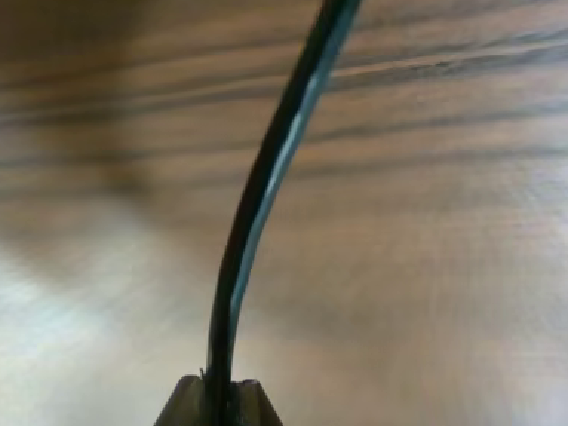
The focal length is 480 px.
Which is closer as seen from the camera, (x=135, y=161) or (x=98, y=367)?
(x=135, y=161)

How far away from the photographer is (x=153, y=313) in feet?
0.463

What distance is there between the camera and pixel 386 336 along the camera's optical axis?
0.428 ft

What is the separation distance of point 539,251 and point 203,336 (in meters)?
0.090

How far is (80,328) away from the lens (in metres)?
0.153

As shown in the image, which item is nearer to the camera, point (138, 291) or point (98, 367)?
point (138, 291)

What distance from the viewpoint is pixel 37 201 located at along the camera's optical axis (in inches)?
4.60

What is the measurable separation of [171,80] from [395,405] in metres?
0.118

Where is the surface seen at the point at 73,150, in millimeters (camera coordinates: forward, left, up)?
(105, 48, 14)

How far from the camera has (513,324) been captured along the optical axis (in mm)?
120

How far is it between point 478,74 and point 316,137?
0.095 ft

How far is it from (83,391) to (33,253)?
0.080 meters

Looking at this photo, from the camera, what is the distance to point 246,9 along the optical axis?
0.081 meters

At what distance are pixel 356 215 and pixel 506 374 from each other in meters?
0.066

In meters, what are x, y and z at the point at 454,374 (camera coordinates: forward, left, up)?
(0.136, -0.046, -0.044)

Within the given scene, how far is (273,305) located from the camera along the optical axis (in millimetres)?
129

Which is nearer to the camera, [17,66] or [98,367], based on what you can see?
[17,66]

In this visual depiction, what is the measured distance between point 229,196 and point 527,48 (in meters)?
0.061

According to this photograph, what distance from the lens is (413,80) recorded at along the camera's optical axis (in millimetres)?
85

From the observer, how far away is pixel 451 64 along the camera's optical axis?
0.083m

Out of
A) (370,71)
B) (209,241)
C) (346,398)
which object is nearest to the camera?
(370,71)

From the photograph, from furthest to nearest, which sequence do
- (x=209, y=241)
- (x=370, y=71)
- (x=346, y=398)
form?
(x=346, y=398) → (x=209, y=241) → (x=370, y=71)

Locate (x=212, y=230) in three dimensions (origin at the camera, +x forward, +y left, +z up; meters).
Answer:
(0.115, 0.017, -0.004)
